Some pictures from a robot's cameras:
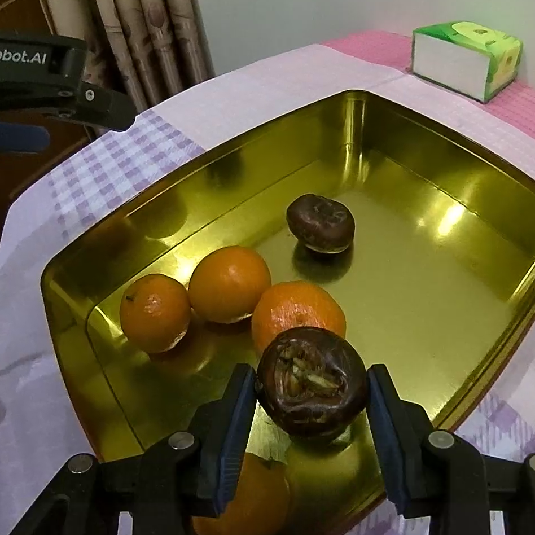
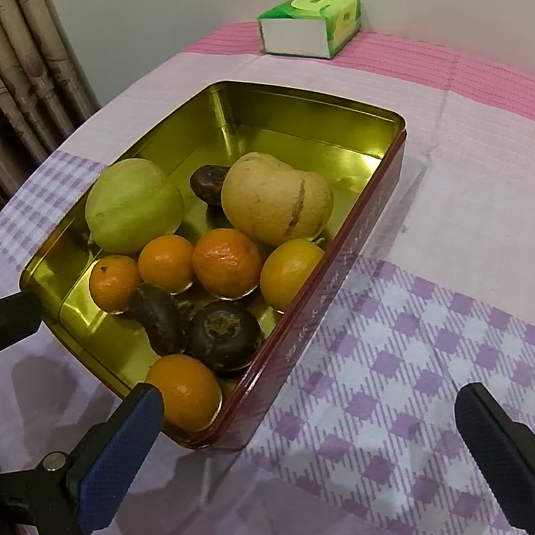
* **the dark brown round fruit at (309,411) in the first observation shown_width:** 3.7 cm.
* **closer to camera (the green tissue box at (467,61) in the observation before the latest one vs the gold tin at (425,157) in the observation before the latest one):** The gold tin.
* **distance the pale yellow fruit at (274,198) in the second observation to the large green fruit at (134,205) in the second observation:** 8.6 cm.
